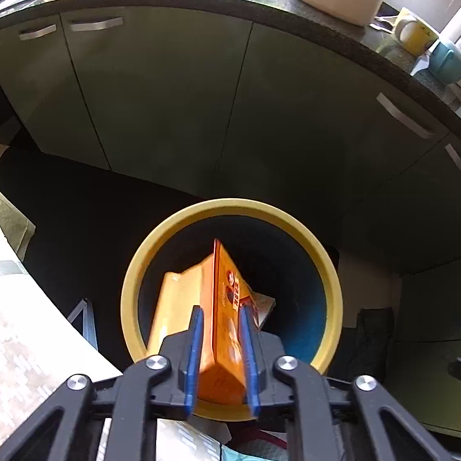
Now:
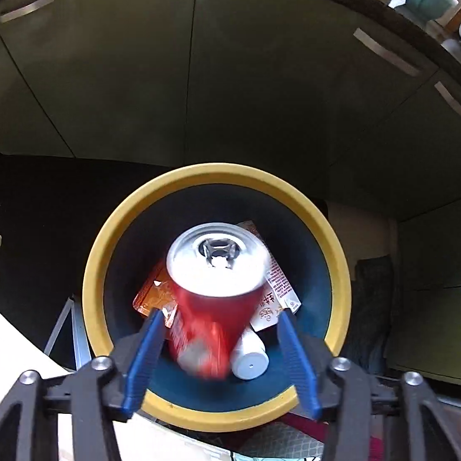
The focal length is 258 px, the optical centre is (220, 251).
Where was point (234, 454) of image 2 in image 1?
[222, 446]
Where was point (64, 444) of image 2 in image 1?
hidden
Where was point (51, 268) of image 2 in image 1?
[69, 268]
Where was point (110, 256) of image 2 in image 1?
[152, 260]
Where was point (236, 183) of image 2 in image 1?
[261, 220]
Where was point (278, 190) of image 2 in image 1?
[294, 229]
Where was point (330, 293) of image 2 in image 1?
[324, 322]
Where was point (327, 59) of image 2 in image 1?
[352, 119]
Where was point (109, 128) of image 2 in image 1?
[149, 150]
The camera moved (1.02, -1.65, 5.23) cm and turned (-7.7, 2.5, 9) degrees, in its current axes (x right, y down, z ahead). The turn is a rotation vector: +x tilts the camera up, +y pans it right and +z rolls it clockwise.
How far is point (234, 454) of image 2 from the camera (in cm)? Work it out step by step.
Match in image 1: (222, 446)
Lens distortion: too large to triangulate
Depth ≈ 17.8 cm
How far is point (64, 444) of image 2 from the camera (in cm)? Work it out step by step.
Match in image 1: hidden, so can't triangulate
Depth ≈ 11.8 cm
